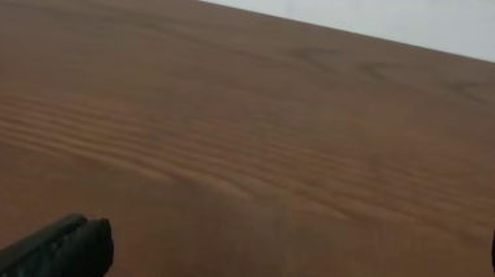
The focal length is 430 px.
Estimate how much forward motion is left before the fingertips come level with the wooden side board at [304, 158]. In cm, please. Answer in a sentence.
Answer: Ignoring sideways offset, the wooden side board at [304, 158] is ahead of the fingertips along the tool axis by 24.9 centimetres.
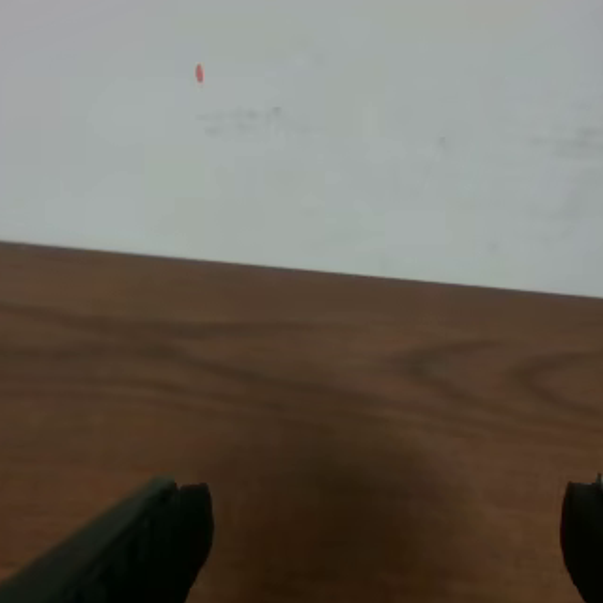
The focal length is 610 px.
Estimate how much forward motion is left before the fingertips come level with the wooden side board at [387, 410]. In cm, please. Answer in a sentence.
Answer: Ignoring sideways offset, the wooden side board at [387, 410] is ahead of the fingertips along the tool axis by 28.9 centimetres.
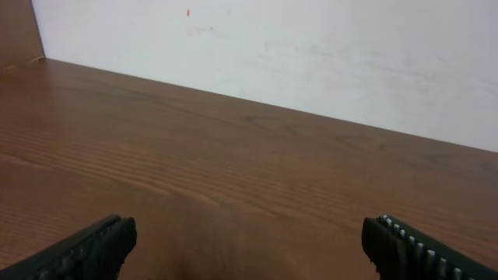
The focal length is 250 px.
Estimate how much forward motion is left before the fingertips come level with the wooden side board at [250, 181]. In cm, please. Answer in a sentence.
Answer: Ignoring sideways offset, the wooden side board at [250, 181] is ahead of the fingertips along the tool axis by 24.9 centimetres.
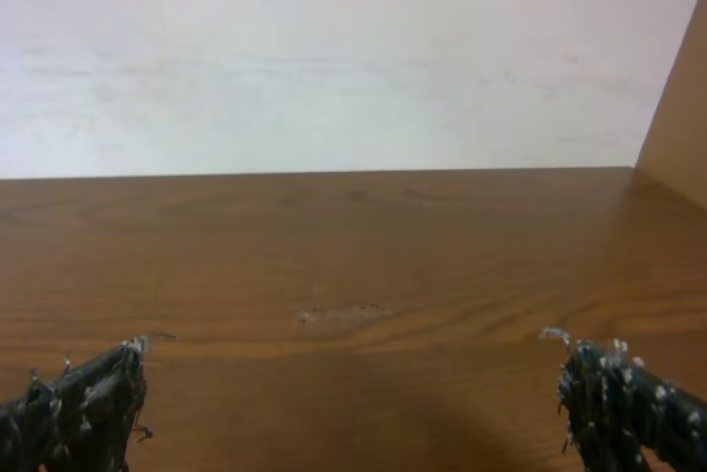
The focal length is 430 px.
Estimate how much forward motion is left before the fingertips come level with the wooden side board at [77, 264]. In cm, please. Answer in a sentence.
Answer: Ignoring sideways offset, the wooden side board at [77, 264] is ahead of the fingertips along the tool axis by 29.8 centimetres.
